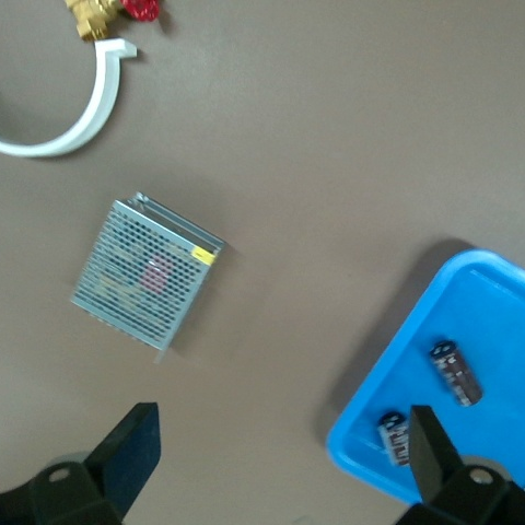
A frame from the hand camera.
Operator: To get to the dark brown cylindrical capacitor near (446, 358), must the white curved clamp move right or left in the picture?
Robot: right
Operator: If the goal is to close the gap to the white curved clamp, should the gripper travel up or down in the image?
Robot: up
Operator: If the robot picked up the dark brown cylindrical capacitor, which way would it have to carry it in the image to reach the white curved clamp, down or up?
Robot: up
